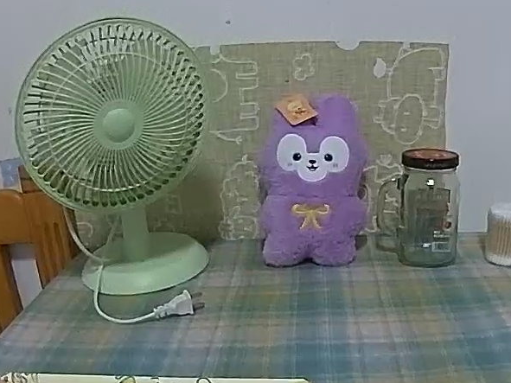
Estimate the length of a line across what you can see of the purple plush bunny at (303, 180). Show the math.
Real span ≈ 12.4 cm
Edges: (263, 180), (360, 180)
Span in pixels = 360 - 263 = 97 px
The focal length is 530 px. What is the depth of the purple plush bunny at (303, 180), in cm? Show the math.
Distance = focal length × real span / span in pixels = 530 × 12.4 / 97 = 67.8 cm
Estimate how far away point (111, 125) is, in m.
0.492
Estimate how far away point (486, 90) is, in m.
0.708
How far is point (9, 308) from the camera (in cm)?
78.1
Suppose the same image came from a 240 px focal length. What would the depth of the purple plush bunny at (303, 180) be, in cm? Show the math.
Distance = focal length × real span / span in pixels = 240 × 12.4 / 97 = 30.7 cm
